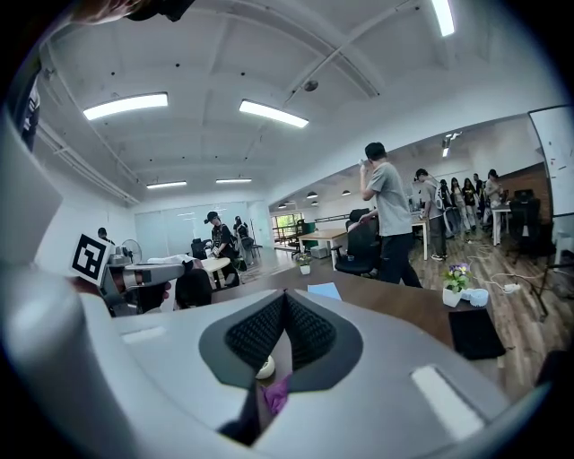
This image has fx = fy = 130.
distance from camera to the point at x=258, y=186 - 19.6 feet
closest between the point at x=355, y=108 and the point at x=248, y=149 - The point at x=355, y=108
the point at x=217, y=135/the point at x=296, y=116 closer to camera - The point at x=296, y=116
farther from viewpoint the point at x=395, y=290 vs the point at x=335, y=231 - The point at x=335, y=231
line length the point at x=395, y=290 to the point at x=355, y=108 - 11.4 feet
